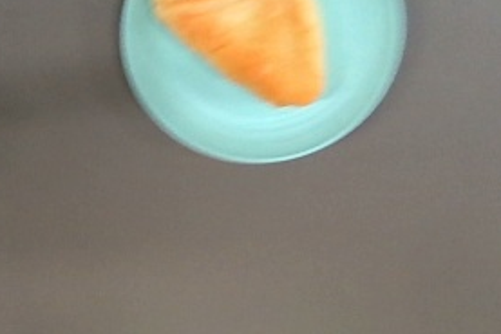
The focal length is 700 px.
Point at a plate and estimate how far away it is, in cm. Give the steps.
Position in the image: (198, 105)
Opposite edges: (122, 28), (406, 28)
Span in the image = 406 − 122 = 284 px
Actual span ≈ 20.7 cm
Distance from the camera = focal length × actual span / span in the image = 700 × 20.7 / 284 = 51.0 cm
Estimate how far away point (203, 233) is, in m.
0.605
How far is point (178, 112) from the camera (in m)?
0.541
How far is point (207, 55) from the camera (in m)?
0.502
